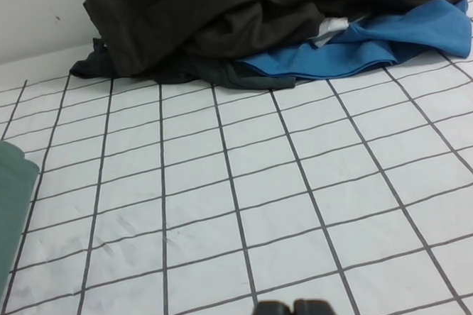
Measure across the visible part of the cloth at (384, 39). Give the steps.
Physical span ≈ 19.6 cm
Edge pixels: (242, 62), (471, 25)
Span in the image = √((471 − 242)² + (62 − 25)²) = 232 px
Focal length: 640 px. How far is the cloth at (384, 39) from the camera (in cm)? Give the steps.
Depth = focal length × physical span / span in the image = 640 × 19.6 / 232 = 54.1 cm
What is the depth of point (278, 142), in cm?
46.6
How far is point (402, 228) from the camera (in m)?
0.36
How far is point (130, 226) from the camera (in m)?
0.41
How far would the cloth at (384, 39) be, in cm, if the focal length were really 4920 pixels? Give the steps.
Depth = focal length × physical span / span in the image = 4920 × 19.6 / 232 = 415.7 cm
